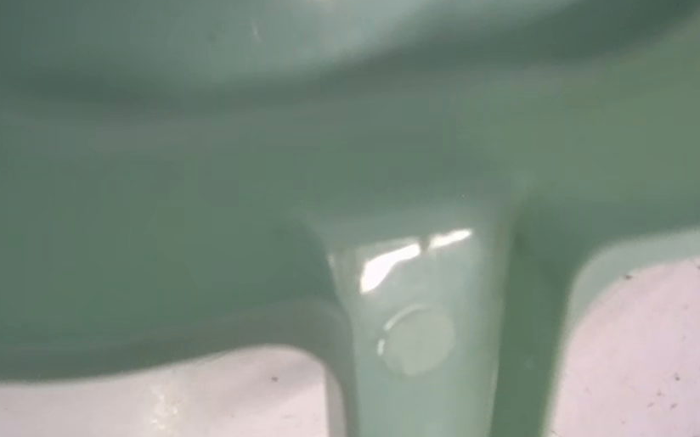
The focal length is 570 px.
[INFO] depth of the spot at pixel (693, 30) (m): 0.077
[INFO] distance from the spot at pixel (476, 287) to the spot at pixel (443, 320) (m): 0.006
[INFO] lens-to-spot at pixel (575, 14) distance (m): 0.075
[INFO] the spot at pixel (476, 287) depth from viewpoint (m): 0.069
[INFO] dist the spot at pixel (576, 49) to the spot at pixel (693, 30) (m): 0.016
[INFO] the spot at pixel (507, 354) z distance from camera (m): 0.072
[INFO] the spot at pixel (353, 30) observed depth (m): 0.072
